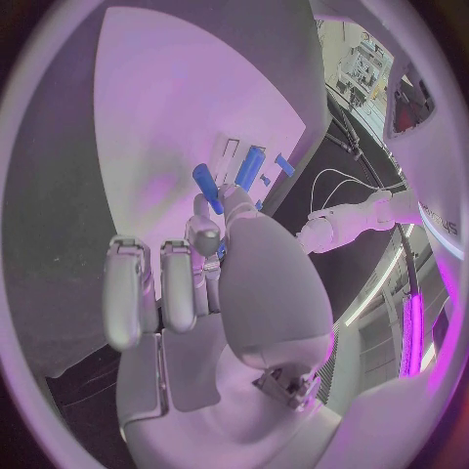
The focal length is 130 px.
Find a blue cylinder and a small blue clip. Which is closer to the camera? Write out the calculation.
Blue cylinder: pixel (250, 166), depth ~ 15.7 cm
Small blue clip: pixel (285, 164), depth ~ 23.3 cm
Depths: 15.7 < 23.3
Closer: blue cylinder
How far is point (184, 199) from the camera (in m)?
0.148
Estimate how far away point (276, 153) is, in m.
0.237
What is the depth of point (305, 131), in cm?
27.7
